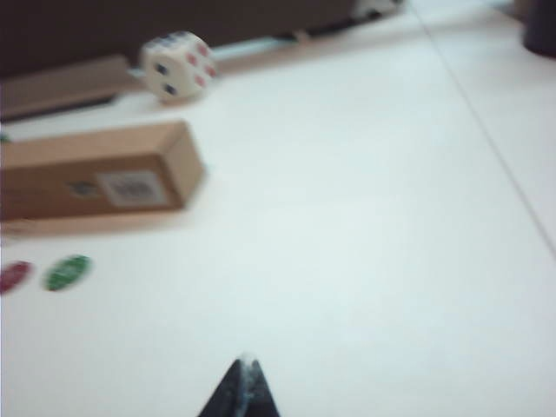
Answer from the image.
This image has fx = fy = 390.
the green chip @ (68, 269) distance (gripper tips) = 30.7 centimetres.
gap fingertips the dark red chip @ (14, 273) = 35.2 centimetres.
the brown rectangular box @ (142, 168) axial distance ahead of gripper = 25.6 centimetres.
the brown rectangular box @ (142, 168) offset left or right of the gripper = 12.3 centimetres left.
